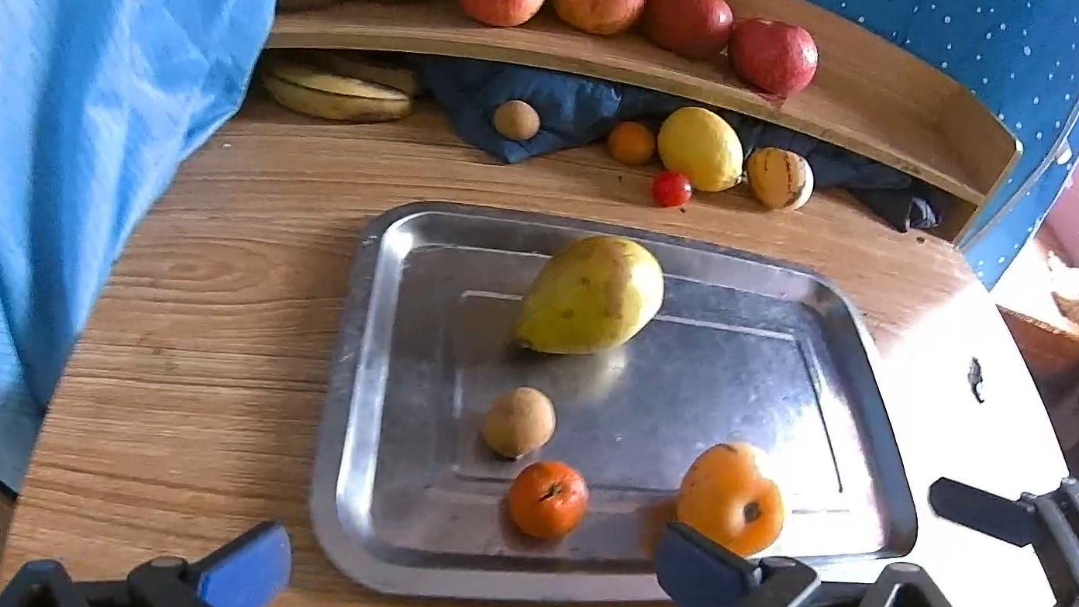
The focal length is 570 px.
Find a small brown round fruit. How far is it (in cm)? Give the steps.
Location: (516, 426)
Edge pixels: (485, 442), (551, 403)
Size in the image = sqrt((551 - 485)^2 + (442 - 403)^2) = 77 px
Physical size: about 3.1 cm
Depth = focal length * physical size / size in the image = 570 * 3.1 / 77 = 22.9 cm
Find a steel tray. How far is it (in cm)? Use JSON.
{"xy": [753, 350], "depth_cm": 29.5}
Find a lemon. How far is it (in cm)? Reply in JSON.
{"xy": [698, 146], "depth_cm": 33.9}
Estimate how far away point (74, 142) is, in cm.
21.2
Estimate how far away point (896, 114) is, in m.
0.40
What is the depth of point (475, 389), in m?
0.26
